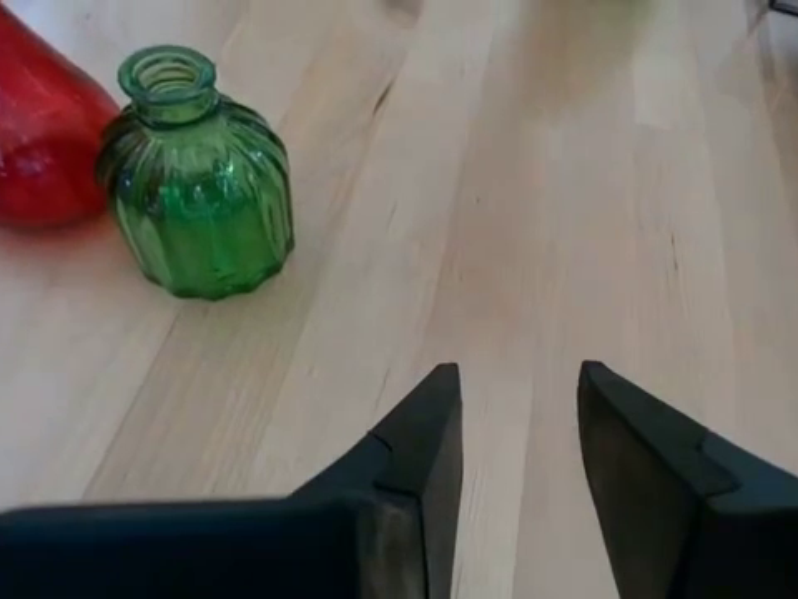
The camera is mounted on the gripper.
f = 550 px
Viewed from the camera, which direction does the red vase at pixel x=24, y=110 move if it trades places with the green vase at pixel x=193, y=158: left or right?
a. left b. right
b. right
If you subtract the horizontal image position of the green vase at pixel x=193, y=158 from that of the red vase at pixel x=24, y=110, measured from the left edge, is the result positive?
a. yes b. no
b. no
